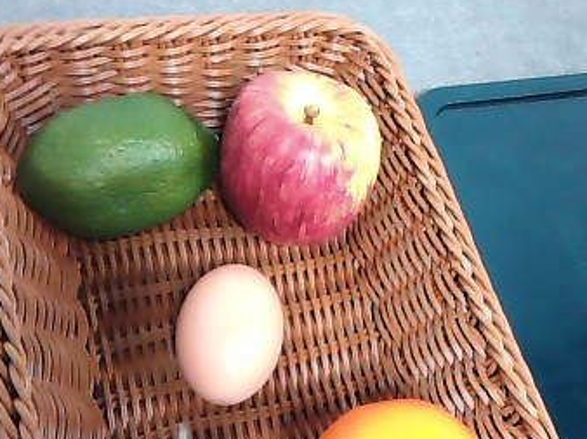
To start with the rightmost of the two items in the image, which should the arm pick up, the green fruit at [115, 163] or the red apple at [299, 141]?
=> the red apple
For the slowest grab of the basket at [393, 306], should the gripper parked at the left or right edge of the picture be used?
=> left
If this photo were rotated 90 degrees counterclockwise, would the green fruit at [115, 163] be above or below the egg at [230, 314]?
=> below
